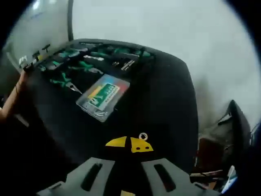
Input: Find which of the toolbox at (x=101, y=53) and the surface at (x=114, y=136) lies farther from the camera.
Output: the toolbox at (x=101, y=53)
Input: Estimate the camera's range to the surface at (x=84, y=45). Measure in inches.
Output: Estimated at 15.4 inches.
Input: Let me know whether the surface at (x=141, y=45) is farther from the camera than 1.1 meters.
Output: No
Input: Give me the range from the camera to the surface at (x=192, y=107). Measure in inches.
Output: 8.1 inches or so.
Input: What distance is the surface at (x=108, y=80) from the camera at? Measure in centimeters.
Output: Looks like 20.0 centimeters.
